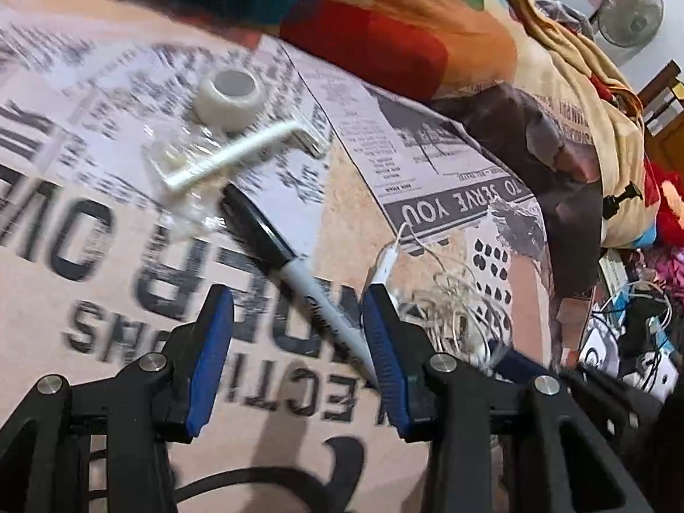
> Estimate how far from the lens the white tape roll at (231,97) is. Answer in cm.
18.8
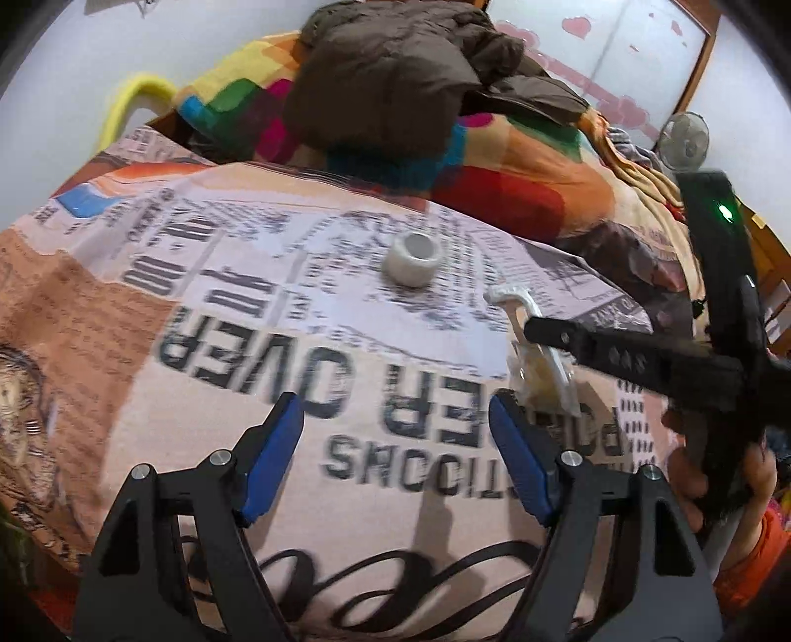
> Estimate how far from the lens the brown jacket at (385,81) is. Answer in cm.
20.9
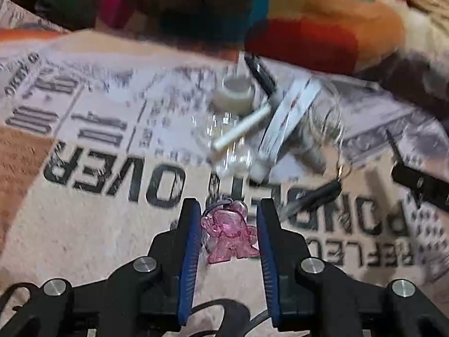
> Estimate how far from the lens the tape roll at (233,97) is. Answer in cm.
27.6
